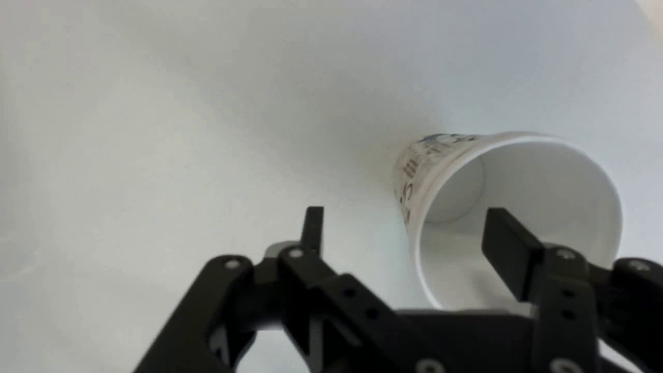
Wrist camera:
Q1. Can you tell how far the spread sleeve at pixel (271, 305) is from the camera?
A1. I'd need a view that shows the spread sleeve, and this one doesn't.

Q2. If I drew a straight line from the cup at pixel (549, 187) to the spot at (164, 82), how long would it be?
A2. 23.6 centimetres

Q3. how far away is the spot at (639, 90) from the camera in this shot
A3. 25.7 centimetres

Q4. How far is the spot at (341, 168) away from the spot at (110, 183)?
A4. 16.3 centimetres

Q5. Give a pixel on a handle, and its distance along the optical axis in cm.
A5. There isn't a handle in this view.

